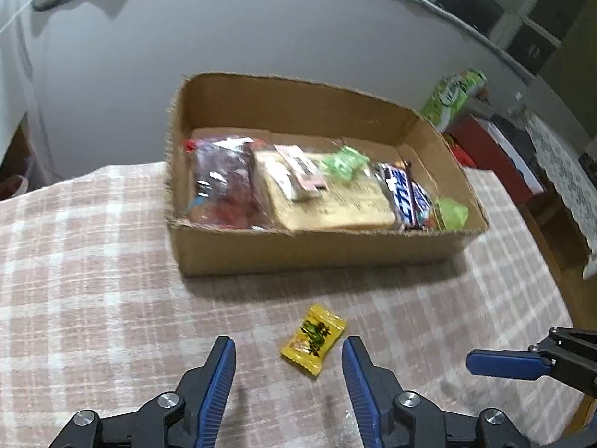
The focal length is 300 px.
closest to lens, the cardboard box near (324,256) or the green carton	The cardboard box.
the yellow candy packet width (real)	2.6cm.
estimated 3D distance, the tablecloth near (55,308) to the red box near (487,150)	97.5cm.
